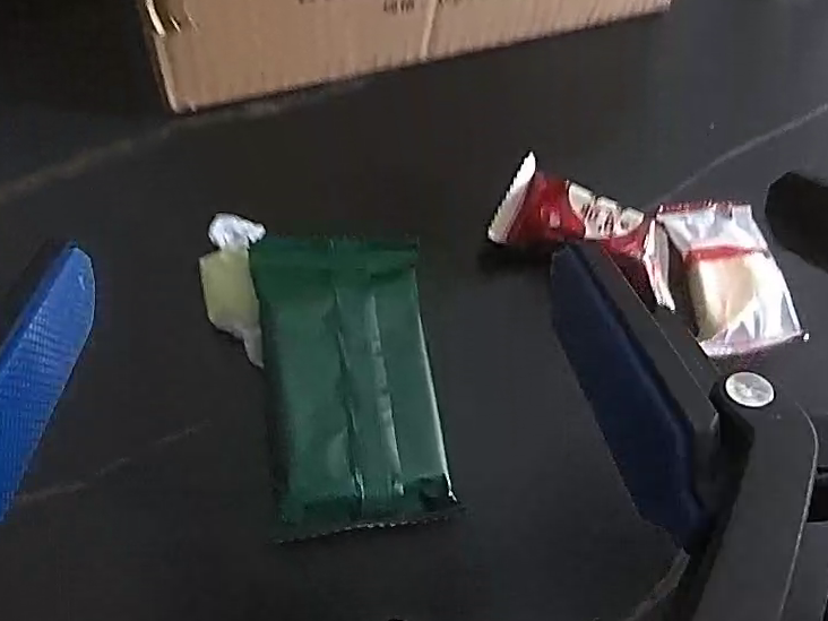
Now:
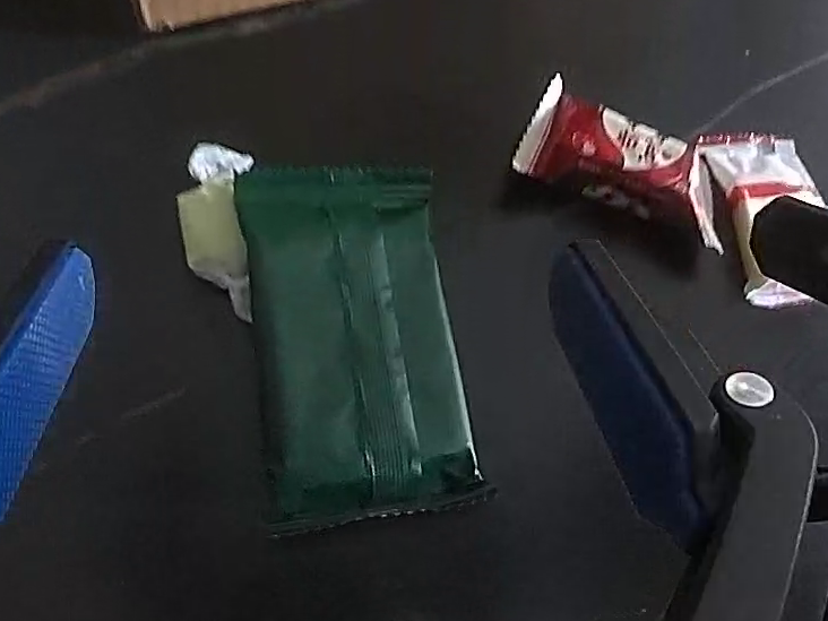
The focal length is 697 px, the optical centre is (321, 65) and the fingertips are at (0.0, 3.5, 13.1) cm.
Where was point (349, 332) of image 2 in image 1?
[344, 375]
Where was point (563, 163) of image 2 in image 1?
[532, 233]
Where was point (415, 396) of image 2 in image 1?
[399, 428]
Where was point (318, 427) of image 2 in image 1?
[316, 452]
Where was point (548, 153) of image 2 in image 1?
[518, 224]
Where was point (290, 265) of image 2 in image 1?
[295, 318]
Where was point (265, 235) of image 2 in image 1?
[274, 293]
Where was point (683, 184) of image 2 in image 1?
[639, 251]
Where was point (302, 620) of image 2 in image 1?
[301, 616]
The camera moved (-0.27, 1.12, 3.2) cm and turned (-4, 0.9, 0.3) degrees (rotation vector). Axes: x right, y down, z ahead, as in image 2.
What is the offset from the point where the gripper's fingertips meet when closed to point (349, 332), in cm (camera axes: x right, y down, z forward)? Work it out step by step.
Same point in image 1: (344, 375)
Lens distortion: large, but it has little effect on this depth
Without the rotation = (344, 375) rotated by (4, -0.9, -0.3) degrees = (334, 318)
Shift in x = 334 - 349 = -15 px
Pixels from centre = 334 - 321 = 13 px
Depth = (focal length * move right - pixels from centre * move ahead) / shift = (697 * (-0.27) - 13 * 3.2) / (-15) = (-188.19 - 41.6) / (-15) = -229.79 / (-15) = 15.3 cm
Right of the camera ≈ 0.7 cm
Down from the camera ≈ 6.2 cm
From the fingertips = (right, down, depth) - fingertips = (0.7, 6.2, 15.3) - (0.0, 3.5, 13.1) = (0.7, 2.7, 2.2) cm
Between the fingers? no
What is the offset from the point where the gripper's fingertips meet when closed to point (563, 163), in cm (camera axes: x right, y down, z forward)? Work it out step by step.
Same point in image 1: (532, 233)
Lens distortion: small
Without the rotation = (532, 233) rotated by (4, -0.9, -0.3) degrees = (518, 181)
Shift in x = 518 - 563 = -45 px
Pixels from centre = 518 - 321 = 197 px
Depth = (focal length * move right - pixels from centre * move ahead) / shift = (697 * (-0.27) - 197 * 3.2) / (-45) = (-188.19 - 630.4) / (-45) = -818.59 / (-45) = 18.2 cm
Right of the camera ≈ 6.7 cm
Down from the camera ≈ 2.7 cm
From the fingertips = (right, down, depth) - fingertips = (6.7, 2.7, 18.2) - (0.0, 3.5, 13.1) = (6.7, -0.8, 5.1) cm
Between the fingers? no
